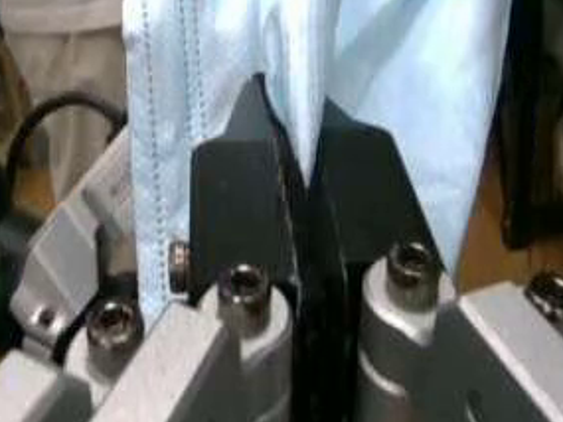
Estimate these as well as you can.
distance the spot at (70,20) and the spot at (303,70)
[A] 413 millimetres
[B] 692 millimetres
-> [B] 692 millimetres
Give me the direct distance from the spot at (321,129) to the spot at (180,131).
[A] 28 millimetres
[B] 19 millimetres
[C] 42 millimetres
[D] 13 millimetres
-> [C] 42 millimetres
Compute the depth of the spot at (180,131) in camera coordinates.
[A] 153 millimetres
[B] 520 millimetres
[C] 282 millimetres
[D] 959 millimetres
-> [A] 153 millimetres
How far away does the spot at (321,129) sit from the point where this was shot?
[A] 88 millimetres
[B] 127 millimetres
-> [B] 127 millimetres
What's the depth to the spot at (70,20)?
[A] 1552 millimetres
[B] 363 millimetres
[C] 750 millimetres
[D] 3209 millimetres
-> [C] 750 millimetres
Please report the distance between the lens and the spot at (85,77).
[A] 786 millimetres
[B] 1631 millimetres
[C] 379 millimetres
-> [A] 786 millimetres
